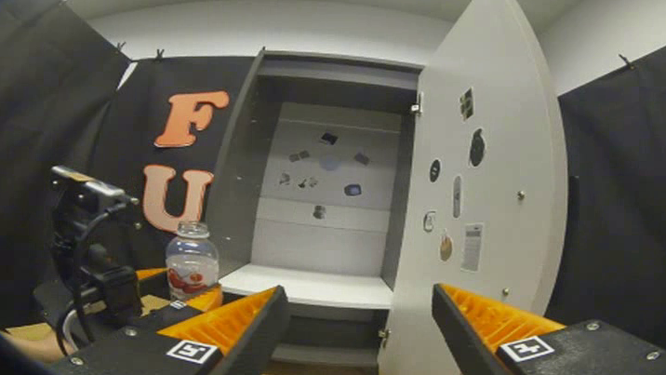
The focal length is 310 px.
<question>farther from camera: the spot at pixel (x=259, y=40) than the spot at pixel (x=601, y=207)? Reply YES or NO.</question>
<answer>YES</answer>
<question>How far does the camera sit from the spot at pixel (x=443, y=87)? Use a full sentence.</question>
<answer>In camera coordinates, the spot at pixel (x=443, y=87) has a depth of 0.424 m.</answer>
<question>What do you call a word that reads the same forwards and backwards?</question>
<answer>A palindrome</answer>
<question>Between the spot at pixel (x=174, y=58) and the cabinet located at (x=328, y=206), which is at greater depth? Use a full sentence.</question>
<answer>From the camera's viewpoint, the farther of the spot at pixel (x=174, y=58) and the cabinet located at (x=328, y=206) is the spot at pixel (x=174, y=58).</answer>
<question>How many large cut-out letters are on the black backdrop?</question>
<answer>Two</answer>
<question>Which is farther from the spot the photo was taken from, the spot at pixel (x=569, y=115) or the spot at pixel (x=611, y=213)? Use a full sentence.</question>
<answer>Comparing how far the spot at pixel (x=569, y=115) and the spot at pixel (x=611, y=213) are from the camera, the farther is the spot at pixel (x=569, y=115).</answer>
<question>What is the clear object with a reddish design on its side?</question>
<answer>A plastic bottle or jar</answer>
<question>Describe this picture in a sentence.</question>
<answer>A cabinet with stickers on it stands with its door open against a black backdrop, with a clear bottle beside it and orange-tipped grippers in the foreground.</answer>
